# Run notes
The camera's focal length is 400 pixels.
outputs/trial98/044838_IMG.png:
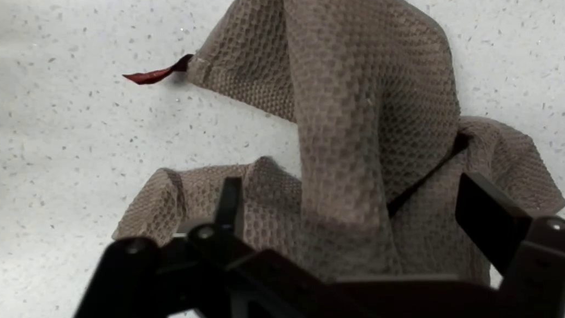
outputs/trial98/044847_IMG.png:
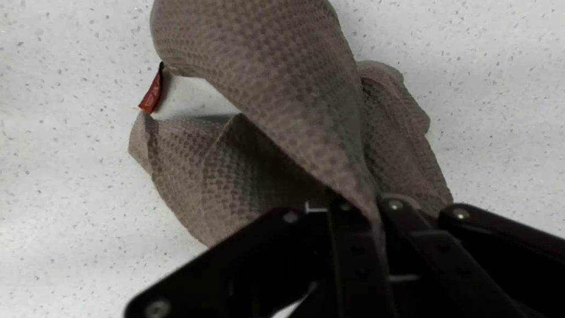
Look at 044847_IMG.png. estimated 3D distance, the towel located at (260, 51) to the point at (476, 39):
24.0 cm
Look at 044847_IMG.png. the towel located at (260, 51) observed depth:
14.1 cm
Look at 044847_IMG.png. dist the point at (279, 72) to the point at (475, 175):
28.2 cm
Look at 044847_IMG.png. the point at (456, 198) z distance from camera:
36.3 cm
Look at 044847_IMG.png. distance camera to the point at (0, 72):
26.7 cm
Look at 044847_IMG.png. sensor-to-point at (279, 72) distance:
13.9 cm
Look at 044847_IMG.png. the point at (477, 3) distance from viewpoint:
30.2 cm
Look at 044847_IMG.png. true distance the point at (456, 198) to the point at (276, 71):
28.2 cm
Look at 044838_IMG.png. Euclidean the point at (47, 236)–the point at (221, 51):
17.1 cm
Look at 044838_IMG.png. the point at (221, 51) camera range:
22.9 cm
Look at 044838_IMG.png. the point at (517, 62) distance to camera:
24.8 cm
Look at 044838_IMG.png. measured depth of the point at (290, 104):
24.5 cm
